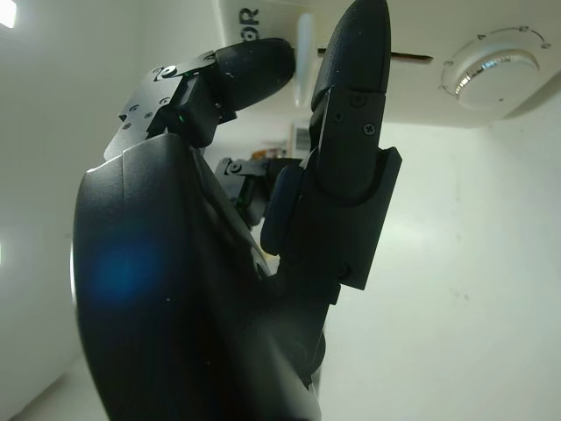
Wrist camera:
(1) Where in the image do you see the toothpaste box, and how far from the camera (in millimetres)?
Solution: Toothpaste box not visible
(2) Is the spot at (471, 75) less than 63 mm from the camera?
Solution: No
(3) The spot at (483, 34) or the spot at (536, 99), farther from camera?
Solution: The spot at (536, 99)
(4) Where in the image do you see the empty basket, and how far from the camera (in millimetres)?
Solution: Not visible
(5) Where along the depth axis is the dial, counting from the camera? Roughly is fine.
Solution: About 112 mm
